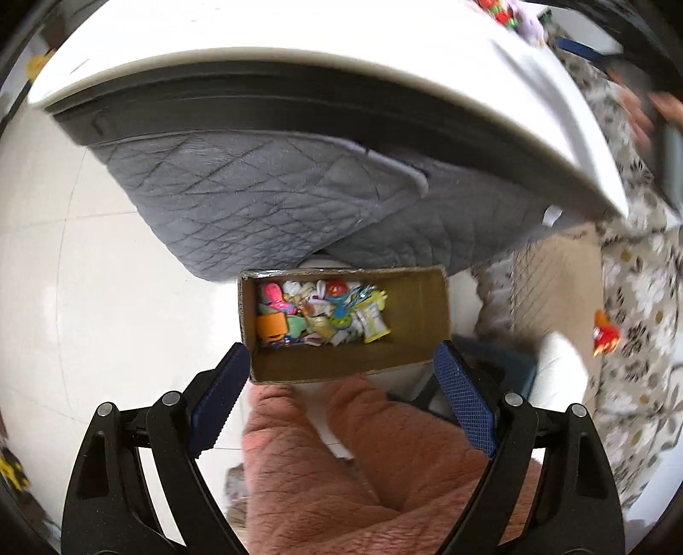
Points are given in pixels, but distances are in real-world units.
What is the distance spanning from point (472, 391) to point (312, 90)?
169mm

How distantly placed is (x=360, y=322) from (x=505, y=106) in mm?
664

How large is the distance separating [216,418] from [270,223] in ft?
1.13

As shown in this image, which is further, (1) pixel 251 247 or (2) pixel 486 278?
(2) pixel 486 278

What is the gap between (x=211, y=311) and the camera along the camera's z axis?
72.7 centimetres

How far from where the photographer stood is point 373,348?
0.66 meters

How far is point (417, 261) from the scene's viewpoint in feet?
2.07

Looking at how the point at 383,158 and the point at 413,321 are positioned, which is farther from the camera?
the point at 413,321

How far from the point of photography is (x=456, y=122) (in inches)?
5.84

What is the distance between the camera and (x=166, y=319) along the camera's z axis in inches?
27.01

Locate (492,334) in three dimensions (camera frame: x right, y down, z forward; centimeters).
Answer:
(56.5, 21.9, 86.9)

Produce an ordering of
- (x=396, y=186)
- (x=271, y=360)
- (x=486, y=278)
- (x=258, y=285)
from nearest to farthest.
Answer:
(x=396, y=186) < (x=271, y=360) < (x=258, y=285) < (x=486, y=278)

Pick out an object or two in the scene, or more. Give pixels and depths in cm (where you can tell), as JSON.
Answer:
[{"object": "grey quilted cover", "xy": [265, 201], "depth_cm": 29.9}, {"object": "floral cushion", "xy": [640, 325]}, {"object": "cardboard box", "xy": [427, 312], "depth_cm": 55.7}, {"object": "pale floor", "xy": [107, 299]}]

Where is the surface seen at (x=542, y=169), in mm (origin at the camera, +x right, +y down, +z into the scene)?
(192, -104, 183)

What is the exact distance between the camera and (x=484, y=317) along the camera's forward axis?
92.1 centimetres

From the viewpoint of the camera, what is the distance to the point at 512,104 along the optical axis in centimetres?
15.2

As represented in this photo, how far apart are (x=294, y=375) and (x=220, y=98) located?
44.5 cm

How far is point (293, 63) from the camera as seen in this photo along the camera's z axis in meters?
0.10
